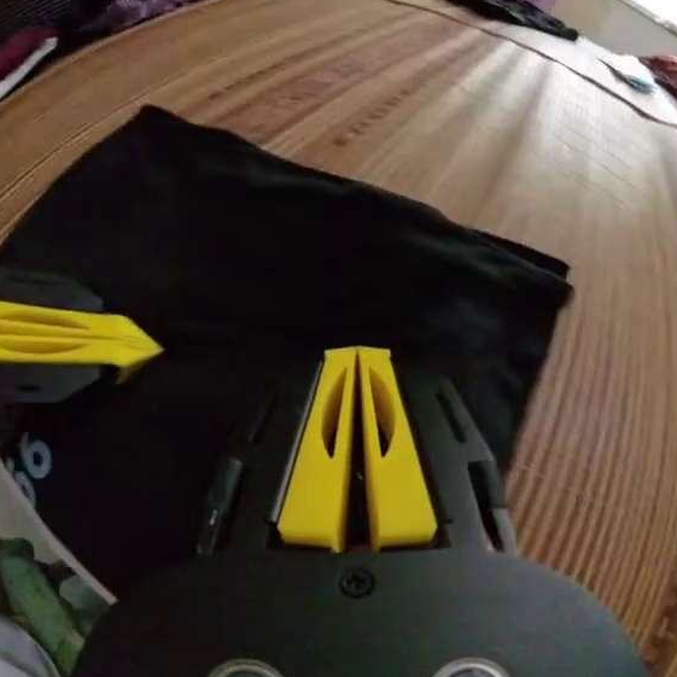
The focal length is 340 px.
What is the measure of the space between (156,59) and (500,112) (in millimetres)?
634

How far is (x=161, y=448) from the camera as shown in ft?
0.64

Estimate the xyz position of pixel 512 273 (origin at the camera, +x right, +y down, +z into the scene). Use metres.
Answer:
(0.149, -0.054, 0.265)

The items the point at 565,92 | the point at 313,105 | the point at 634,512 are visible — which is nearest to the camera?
the point at 634,512

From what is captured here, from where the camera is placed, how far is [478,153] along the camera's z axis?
1.183 ft

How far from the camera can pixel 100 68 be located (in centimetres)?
45.3

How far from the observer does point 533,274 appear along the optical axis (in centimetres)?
26.6

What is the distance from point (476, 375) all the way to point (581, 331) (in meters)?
0.13

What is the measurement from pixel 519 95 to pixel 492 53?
0.771ft

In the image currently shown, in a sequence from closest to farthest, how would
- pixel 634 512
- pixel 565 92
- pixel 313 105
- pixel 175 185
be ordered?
pixel 634 512, pixel 175 185, pixel 313 105, pixel 565 92

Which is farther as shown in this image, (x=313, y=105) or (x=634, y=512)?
(x=313, y=105)

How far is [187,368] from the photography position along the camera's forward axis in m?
0.22

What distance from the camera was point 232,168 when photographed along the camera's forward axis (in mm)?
282

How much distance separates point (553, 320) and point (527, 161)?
253mm

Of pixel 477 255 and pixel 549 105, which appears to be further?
pixel 549 105

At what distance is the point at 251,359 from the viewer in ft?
0.73

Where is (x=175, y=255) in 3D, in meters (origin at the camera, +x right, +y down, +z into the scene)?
(-0.130, -0.064, 0.249)

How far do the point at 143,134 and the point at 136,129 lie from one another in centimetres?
2.6

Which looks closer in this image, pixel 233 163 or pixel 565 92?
pixel 233 163

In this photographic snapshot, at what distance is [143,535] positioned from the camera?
174 millimetres

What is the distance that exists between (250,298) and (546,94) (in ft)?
2.27

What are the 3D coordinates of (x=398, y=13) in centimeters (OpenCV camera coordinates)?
(14.8, -85.4, 63.7)

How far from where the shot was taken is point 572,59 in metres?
0.66
